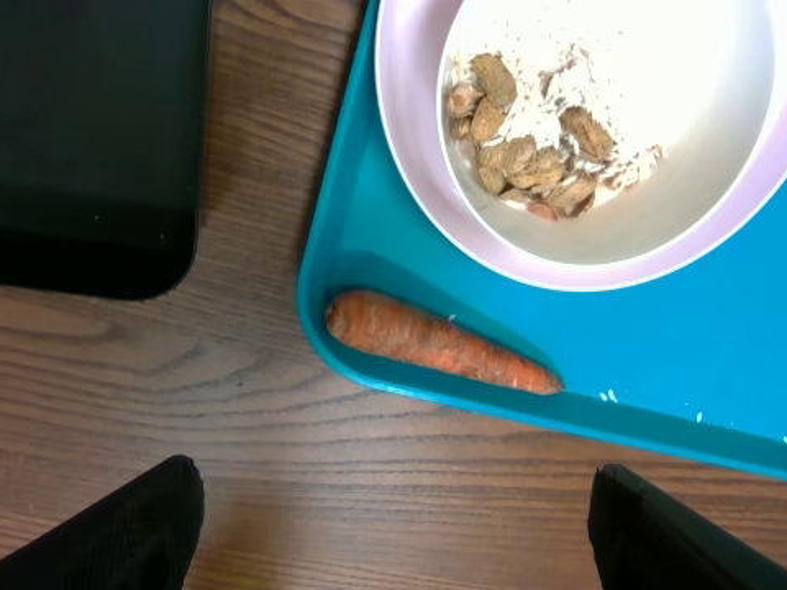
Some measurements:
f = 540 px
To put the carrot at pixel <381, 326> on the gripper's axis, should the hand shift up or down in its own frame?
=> To aim directly at the carrot at pixel <381, 326>, the end effector must shift, in its own frame, down.
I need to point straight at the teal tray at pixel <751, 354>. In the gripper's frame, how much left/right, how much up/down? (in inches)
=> The alignment correction needed for the teal tray at pixel <751, 354> in the end effector's frame is 7.5 inches to the right and 3.2 inches down.
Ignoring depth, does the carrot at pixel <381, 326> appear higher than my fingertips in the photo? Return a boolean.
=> True.
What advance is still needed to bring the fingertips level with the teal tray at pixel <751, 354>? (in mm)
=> The teal tray at pixel <751, 354> lies ahead of the gripper tips, along the gripper axis, by 171 millimetres.
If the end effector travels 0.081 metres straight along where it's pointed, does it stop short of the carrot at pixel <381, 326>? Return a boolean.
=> true
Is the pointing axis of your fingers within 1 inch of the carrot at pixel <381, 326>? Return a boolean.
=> false
